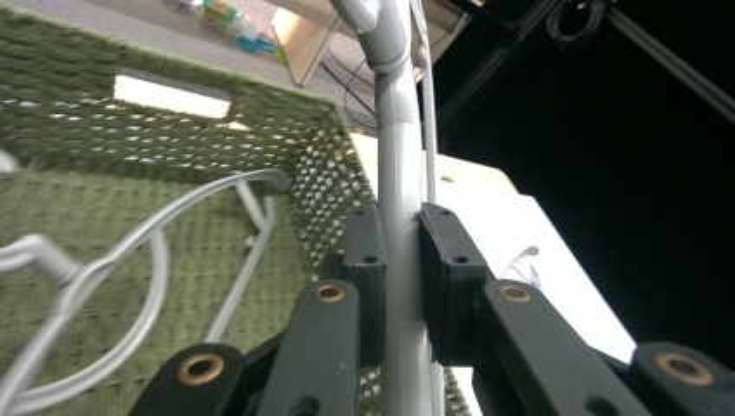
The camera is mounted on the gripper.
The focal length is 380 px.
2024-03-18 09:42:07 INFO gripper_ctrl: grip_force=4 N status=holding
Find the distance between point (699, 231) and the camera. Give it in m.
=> Roughly 1.018 metres.
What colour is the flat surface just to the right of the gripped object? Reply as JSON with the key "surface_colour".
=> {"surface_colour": "white"}
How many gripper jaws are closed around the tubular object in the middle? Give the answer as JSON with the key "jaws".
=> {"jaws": 2}
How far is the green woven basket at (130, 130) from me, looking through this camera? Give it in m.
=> Roughly 0.299 metres.
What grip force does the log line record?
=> The log line records a grip force of 4 N.
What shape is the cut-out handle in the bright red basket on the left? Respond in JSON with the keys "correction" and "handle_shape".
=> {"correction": "the basket is green, not red", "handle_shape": "a long slot, roughly rectangular"}
